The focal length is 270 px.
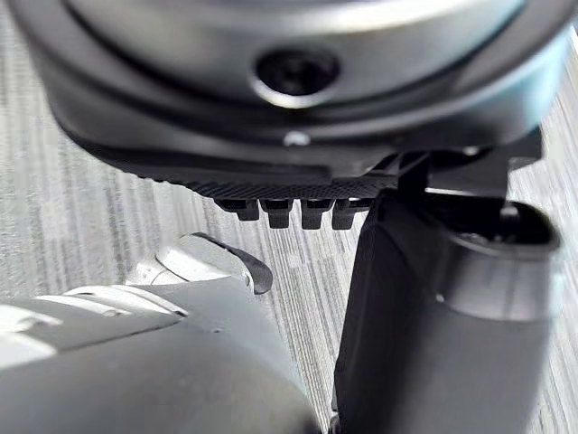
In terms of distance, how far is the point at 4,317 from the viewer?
0.252 feet

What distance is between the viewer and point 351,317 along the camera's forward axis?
0.068 meters

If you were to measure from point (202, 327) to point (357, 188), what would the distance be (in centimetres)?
8.3

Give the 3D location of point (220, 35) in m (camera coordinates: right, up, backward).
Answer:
(-0.011, 0.027, -0.037)

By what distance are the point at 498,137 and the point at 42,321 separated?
12.2 centimetres

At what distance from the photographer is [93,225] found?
1.568ft

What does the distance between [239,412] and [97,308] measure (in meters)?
0.065

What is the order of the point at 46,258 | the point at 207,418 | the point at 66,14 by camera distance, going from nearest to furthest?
the point at 66,14 < the point at 207,418 < the point at 46,258

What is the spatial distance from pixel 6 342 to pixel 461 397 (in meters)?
0.098

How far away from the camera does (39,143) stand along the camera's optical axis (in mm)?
453

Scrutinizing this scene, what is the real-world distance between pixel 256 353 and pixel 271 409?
0.033 m

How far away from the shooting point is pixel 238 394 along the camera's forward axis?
0.270 feet

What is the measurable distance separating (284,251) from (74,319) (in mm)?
461

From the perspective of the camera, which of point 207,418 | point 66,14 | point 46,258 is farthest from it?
point 46,258

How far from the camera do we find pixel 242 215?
0.131 m

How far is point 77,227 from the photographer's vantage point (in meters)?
0.470

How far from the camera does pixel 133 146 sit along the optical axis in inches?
1.93

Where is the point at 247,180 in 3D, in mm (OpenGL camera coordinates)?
(-12, 12, -61)

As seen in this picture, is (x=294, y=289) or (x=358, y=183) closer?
(x=358, y=183)

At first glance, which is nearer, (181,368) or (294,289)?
(181,368)

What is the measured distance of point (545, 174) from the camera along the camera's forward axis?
589 millimetres

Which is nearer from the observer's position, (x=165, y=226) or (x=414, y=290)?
(x=414, y=290)

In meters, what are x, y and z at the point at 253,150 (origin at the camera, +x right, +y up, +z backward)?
(-0.009, 0.015, -0.048)
